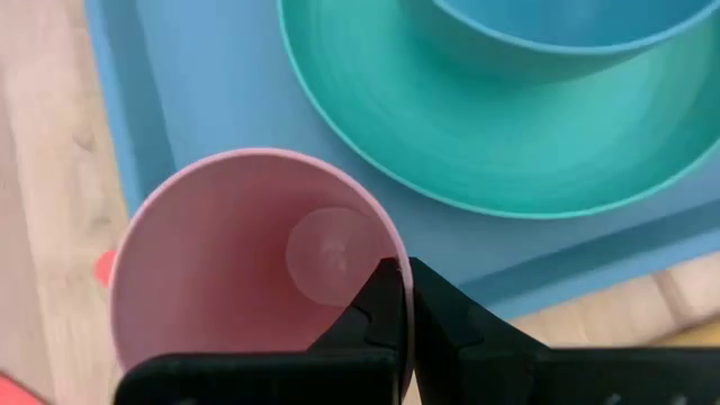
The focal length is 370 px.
<question>What's the camera depth reading for the spot at 213,120 (cm)? Digits only.</question>
<answer>21.3</answer>
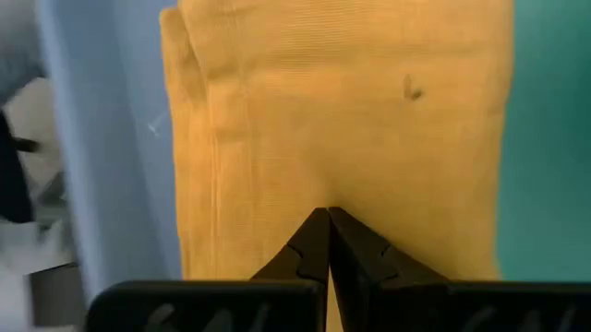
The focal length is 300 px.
<question>What's the camera depth reading for the spot at 93,38 (cm)? Digits only.</question>
<answer>13.8</answer>
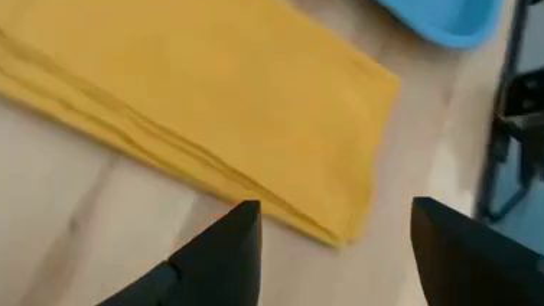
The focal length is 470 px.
<question>What's the camera depth reading for the spot at 202,132 (cm)? Digits only.</question>
<answer>23.4</answer>
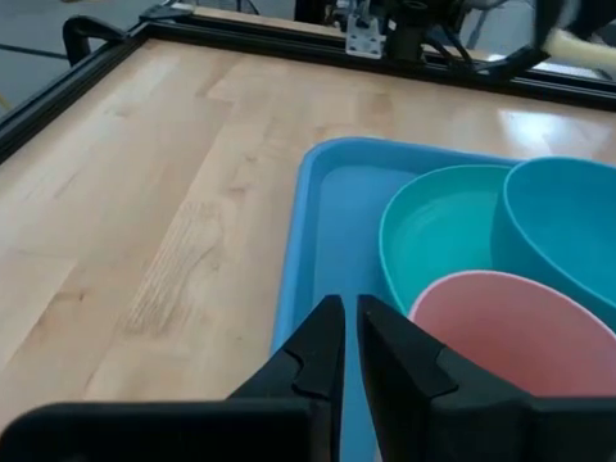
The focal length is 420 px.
<question>What's the camera depth reading for the spot at 444,94 (cm)? Digits only.</question>
<answer>57.6</answer>
